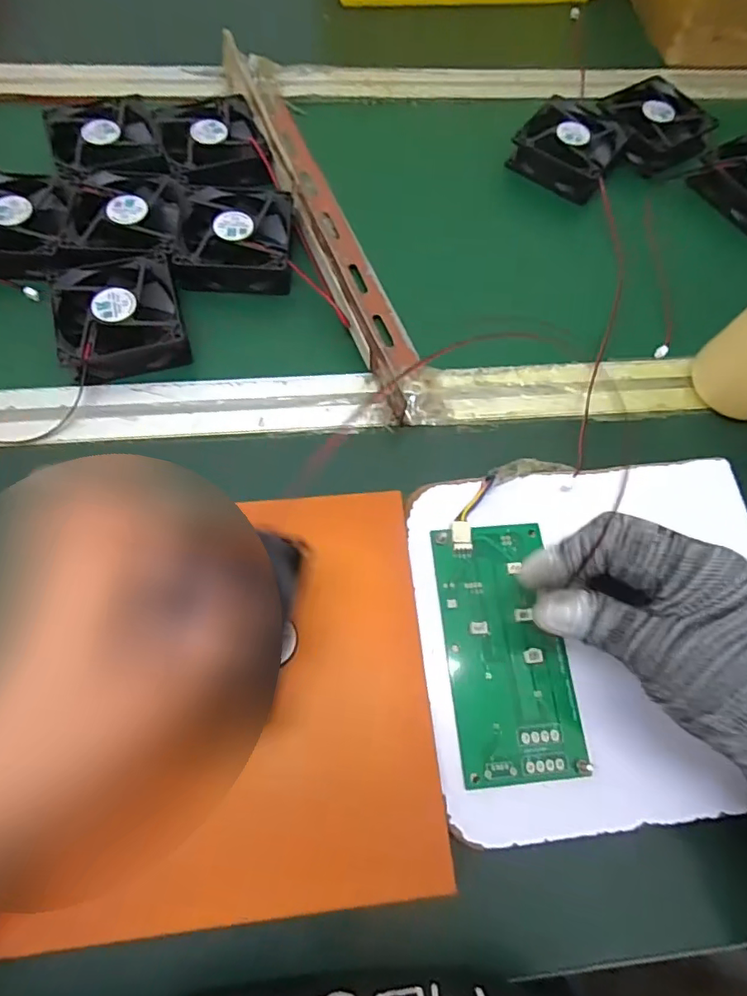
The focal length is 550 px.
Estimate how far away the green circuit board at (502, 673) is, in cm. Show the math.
Edges: (490, 526), (527, 784)
Actual size ≈ 14.1 cm
Size in pixels = √((527 - 490)² + (784 - 526)²) = 261 px
Distance from the camera = focal length · actual size / size in pixels = 550 · 14.1 / 261 = 29.7 cm
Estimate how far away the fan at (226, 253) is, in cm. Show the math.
Edges: (172, 252), (290, 252)
Actual size ≈ 8.9 cm
Size in pixels = 290 - 172 = 118 px
Distance from the camera = focal length · actual size / size in pixels = 550 · 8.9 / 118 = 41.5 cm
